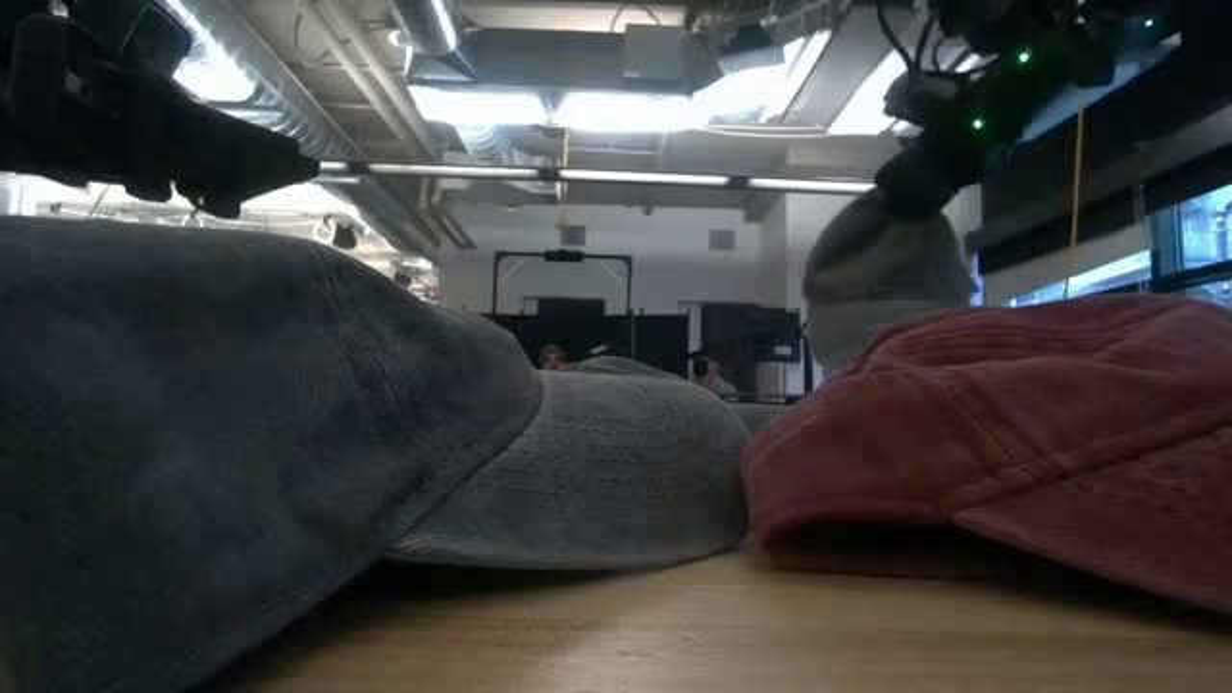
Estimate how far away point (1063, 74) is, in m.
0.47
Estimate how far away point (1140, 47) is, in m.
0.48
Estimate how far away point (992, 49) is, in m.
0.52
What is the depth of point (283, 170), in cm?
39.9
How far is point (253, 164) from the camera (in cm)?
35.7
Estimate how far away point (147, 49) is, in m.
0.37
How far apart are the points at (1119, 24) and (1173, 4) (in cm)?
3.0
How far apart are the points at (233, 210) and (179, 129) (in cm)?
11.1
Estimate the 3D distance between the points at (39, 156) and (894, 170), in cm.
59.1
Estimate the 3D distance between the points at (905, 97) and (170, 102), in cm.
54.2
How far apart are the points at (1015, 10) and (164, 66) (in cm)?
60.8
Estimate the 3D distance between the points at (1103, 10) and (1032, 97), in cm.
6.7
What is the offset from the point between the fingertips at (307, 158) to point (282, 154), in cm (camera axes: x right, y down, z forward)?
-0.3, 0.4, -2.2
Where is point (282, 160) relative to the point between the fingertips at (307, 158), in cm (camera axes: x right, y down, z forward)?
-0.4, 0.8, -2.2
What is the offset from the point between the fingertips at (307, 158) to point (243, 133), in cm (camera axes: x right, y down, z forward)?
-2.1, -0.5, -3.1
